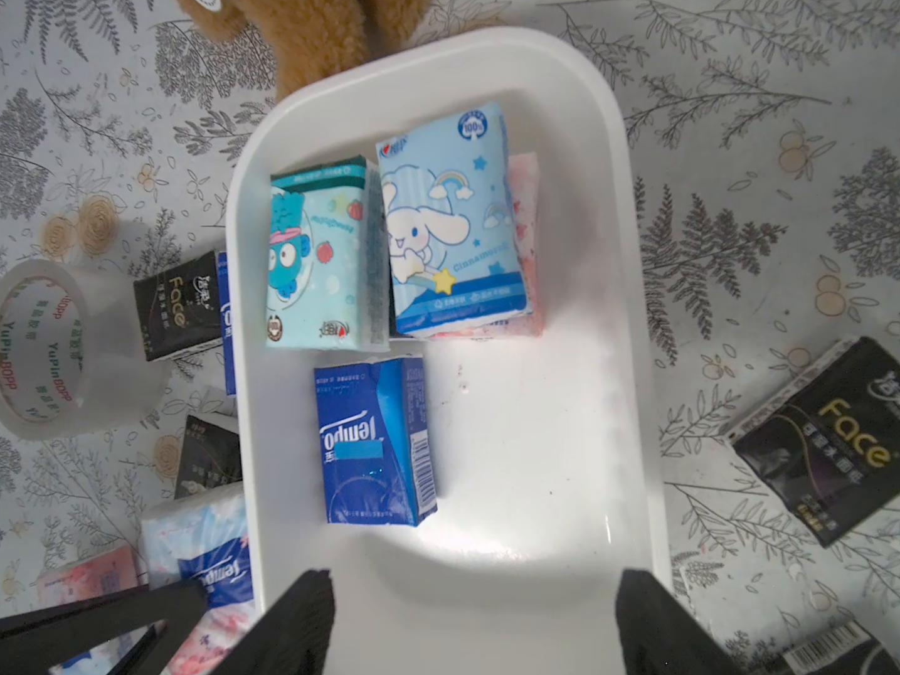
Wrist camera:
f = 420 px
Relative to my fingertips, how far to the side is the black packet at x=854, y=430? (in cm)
Right by 14.0 cm
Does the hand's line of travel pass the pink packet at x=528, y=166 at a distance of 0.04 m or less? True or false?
False
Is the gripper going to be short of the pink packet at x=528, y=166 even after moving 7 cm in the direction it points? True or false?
True
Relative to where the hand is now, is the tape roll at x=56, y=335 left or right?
Left
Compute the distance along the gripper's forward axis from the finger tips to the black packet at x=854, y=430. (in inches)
About 2.6 in
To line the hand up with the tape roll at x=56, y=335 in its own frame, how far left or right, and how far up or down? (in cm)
Left by 28.5 cm, then down by 2.9 cm
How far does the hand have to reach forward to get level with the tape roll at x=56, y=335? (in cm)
About 19.4 cm
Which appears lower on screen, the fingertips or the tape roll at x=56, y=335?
The fingertips
